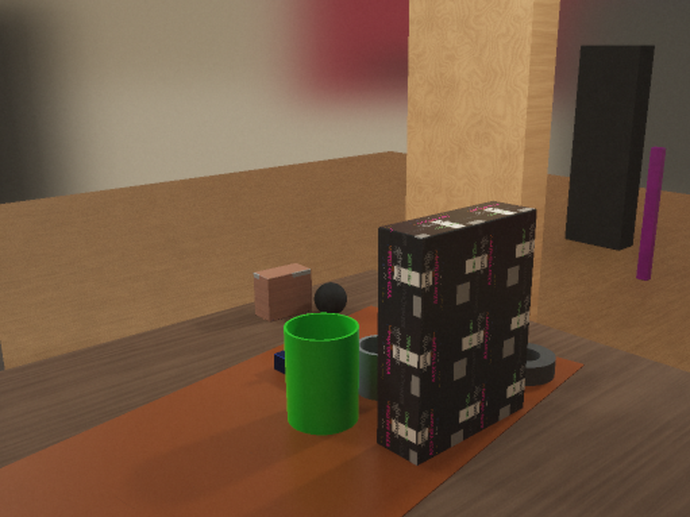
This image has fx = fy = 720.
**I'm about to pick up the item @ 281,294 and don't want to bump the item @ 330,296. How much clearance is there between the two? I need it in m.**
0.007

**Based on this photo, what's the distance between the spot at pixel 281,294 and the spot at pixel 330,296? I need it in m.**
0.058

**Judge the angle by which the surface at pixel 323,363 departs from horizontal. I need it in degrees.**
90

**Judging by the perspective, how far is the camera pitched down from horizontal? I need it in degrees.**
16

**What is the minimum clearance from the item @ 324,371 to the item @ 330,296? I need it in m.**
0.202

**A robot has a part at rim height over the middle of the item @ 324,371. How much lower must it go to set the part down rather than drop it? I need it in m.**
0.081

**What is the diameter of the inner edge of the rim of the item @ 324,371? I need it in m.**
0.059

